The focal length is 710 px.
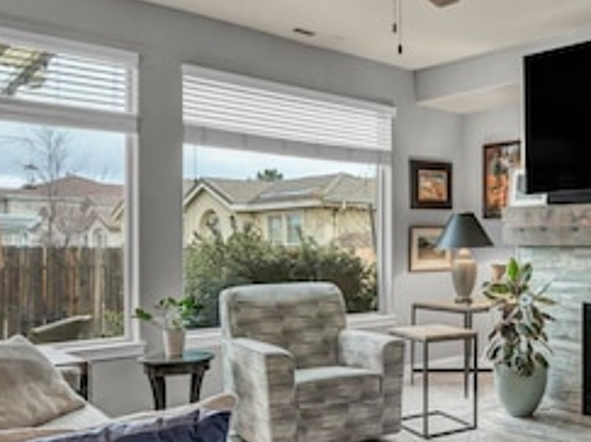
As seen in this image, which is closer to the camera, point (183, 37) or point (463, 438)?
point (463, 438)

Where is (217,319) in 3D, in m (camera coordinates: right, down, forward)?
(-0.47, 0.66, 4.92)

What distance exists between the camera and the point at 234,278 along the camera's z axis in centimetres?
509

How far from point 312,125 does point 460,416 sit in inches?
92.5

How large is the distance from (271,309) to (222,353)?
57 cm

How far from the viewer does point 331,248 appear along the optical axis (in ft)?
18.1

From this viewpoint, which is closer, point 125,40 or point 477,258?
point 125,40

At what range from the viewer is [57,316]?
440 centimetres

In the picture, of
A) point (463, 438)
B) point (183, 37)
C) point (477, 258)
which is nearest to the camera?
point (463, 438)

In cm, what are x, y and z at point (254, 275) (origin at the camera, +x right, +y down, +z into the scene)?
(-25, 39, 519)

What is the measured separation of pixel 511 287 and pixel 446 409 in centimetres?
95

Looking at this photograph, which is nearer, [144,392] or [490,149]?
[144,392]

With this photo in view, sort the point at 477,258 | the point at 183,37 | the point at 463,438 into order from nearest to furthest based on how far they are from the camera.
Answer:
the point at 463,438, the point at 183,37, the point at 477,258

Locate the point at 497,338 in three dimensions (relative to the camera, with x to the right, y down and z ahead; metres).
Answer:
(1.37, 0.80, 4.64)

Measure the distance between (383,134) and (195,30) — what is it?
1665 millimetres

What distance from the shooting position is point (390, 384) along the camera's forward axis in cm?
398

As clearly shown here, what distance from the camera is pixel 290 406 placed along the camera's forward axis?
3.70 m

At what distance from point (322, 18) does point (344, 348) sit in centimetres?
207

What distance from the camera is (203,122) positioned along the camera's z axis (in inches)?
191

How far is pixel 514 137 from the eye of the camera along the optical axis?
18.4 ft

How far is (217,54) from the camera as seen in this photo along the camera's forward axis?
4874 millimetres

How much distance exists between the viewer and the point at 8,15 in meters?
4.23

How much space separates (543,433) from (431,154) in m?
2.69
